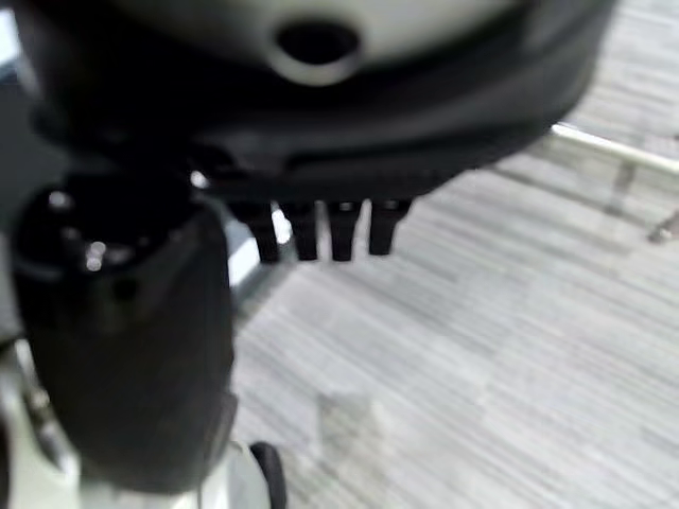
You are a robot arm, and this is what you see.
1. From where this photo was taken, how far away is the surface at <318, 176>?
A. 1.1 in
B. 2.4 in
B.
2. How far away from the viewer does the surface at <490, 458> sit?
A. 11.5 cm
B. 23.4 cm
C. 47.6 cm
C.
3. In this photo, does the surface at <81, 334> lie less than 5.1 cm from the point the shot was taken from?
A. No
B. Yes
A.
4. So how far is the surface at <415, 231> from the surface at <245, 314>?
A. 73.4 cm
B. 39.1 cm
B.
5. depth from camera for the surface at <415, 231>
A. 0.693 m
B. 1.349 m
A.
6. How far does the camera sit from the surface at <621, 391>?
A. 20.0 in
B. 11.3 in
A.
